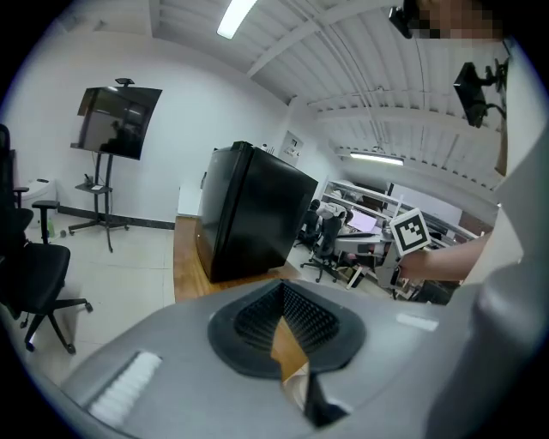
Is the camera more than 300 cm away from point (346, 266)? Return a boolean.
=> false
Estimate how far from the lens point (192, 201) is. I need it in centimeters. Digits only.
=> 107.6
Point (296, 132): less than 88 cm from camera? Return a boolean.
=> false
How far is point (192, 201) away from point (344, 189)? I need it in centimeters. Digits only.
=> 394.3
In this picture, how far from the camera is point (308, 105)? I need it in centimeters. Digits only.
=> 202.3
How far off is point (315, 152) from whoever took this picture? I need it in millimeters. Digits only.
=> 2804
